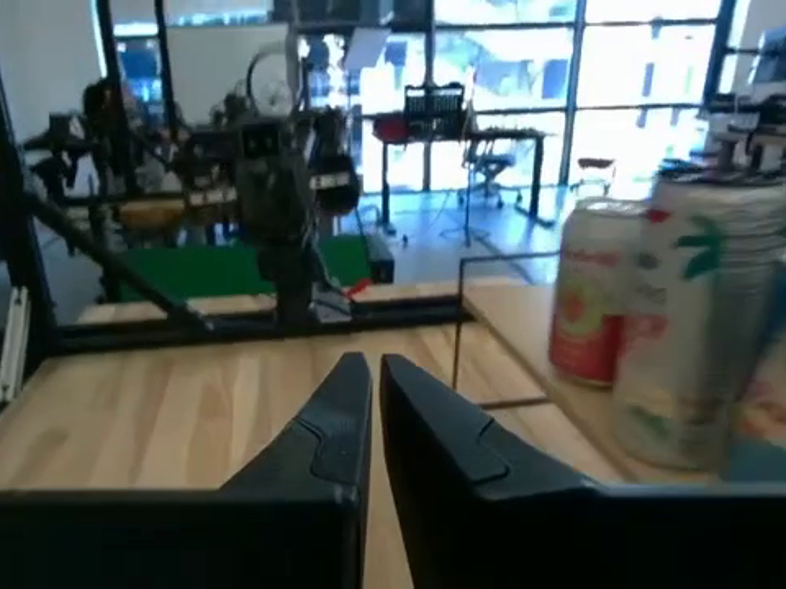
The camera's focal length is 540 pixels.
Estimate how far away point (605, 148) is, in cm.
461.0
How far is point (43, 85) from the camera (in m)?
3.362
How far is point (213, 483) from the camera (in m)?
0.524
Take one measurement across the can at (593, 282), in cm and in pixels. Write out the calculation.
Actual span ≈ 12.5 cm
Opposite edges: (576, 379), (608, 198)
Span in the image = √((608 - 576)² + (379 - 198)²) = 184 px
